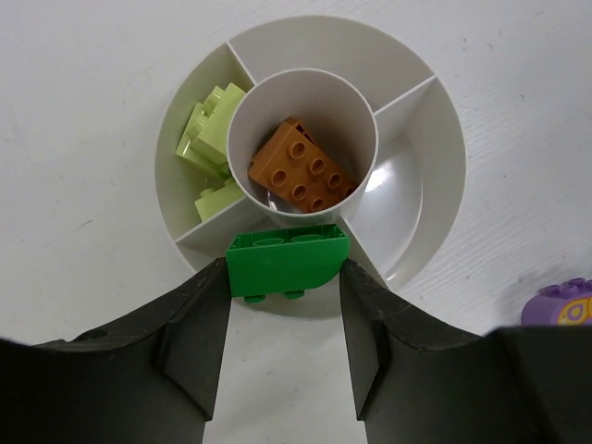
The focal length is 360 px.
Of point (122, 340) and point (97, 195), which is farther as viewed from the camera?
point (97, 195)

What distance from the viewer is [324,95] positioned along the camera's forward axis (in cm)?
16.1

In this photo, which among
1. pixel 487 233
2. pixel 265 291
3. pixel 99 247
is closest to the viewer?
pixel 265 291

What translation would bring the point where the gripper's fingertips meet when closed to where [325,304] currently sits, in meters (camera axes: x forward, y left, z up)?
(0.020, -0.018, -0.020)

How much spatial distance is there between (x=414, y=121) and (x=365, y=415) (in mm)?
162

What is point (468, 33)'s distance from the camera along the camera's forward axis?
26.7 cm

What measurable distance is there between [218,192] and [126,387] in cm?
15.5

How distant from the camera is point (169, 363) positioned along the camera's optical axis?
78 mm

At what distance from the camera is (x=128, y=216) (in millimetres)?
273

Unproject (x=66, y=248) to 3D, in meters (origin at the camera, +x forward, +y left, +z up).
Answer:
(0.274, 0.178, -0.016)

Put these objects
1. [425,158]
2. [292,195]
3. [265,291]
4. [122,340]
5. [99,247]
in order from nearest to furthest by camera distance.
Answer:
[122,340], [265,291], [292,195], [425,158], [99,247]

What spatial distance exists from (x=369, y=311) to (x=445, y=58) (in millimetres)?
247

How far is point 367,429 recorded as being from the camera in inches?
3.52

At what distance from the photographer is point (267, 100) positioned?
161 mm

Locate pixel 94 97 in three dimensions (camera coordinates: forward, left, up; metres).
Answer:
(0.287, 0.163, 0.104)

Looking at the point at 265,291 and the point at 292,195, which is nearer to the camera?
the point at 265,291

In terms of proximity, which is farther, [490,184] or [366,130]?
[490,184]

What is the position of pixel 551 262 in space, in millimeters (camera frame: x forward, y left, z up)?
(243, -172, -24)

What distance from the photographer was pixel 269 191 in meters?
0.185

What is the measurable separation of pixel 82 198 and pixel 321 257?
0.225 m

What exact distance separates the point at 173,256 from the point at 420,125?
19.0cm

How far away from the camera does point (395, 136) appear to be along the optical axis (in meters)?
0.225

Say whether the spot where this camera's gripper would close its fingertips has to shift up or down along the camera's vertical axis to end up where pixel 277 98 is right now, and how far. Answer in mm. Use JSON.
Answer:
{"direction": "up", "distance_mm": 74}

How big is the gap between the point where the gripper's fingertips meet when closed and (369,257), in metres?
0.039

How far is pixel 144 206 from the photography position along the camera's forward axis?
0.272m

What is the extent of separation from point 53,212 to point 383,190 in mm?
250

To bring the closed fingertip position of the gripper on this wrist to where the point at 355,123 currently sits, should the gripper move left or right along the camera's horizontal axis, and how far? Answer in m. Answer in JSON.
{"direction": "right", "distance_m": 0.031}
